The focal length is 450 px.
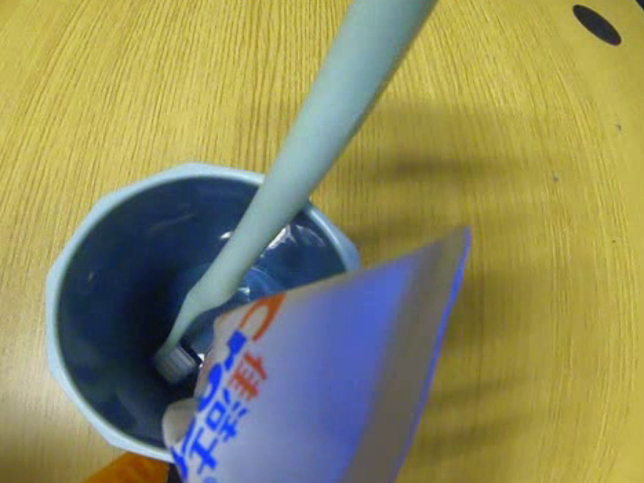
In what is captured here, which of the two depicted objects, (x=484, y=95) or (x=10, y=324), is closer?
(x=10, y=324)

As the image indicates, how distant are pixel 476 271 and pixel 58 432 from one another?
222 millimetres

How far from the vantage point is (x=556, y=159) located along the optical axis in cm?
24.9

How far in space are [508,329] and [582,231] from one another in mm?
89

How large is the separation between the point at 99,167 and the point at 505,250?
0.712 feet

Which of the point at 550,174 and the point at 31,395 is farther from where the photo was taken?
the point at 550,174

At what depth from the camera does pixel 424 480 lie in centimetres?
18.2

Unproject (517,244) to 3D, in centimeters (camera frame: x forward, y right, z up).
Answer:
(22.6, 10.8, -0.2)

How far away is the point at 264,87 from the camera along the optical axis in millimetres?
231

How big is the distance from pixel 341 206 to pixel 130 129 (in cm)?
11.9

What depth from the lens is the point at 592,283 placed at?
229 millimetres

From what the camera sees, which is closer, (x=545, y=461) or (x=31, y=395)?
(x=31, y=395)

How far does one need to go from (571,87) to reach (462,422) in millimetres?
267

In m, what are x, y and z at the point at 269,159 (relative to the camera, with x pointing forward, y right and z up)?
(0.218, -0.025, 0.047)

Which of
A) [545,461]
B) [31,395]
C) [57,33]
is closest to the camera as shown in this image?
[31,395]

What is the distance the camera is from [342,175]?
0.22 metres

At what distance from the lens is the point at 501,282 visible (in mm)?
218

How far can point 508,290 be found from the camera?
21.7 centimetres

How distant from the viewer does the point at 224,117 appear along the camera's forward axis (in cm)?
22.1

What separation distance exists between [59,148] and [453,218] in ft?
0.69

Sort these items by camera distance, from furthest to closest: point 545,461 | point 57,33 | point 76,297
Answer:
point 57,33 > point 545,461 > point 76,297

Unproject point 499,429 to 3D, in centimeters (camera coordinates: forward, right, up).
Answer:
(19.5, 9.6, -10.5)

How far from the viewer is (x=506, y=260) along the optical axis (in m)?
0.22
